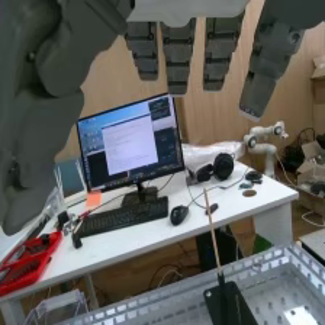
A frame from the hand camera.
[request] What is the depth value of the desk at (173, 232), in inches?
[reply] around 29.3 inches
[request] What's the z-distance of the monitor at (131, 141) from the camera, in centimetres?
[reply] around 104.5 centimetres
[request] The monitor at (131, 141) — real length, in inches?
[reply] around 20.4 inches
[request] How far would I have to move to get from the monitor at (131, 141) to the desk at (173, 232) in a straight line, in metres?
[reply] around 0.460 metres
